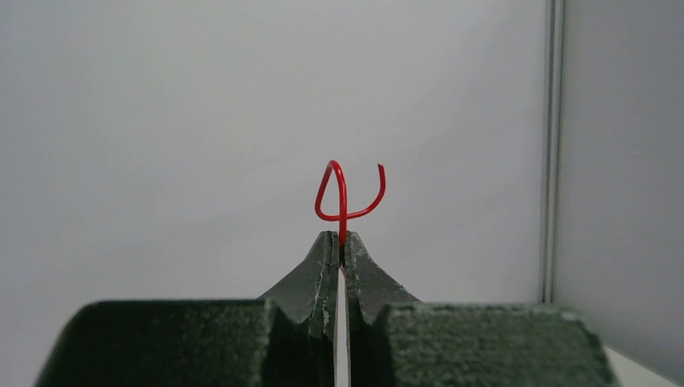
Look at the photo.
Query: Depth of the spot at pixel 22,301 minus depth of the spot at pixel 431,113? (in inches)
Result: -8.7 inches.
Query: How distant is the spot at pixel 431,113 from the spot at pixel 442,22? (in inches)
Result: 6.1 inches.
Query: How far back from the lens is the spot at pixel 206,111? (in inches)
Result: 18.9 inches.
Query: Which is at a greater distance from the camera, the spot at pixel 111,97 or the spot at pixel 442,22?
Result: The spot at pixel 442,22.
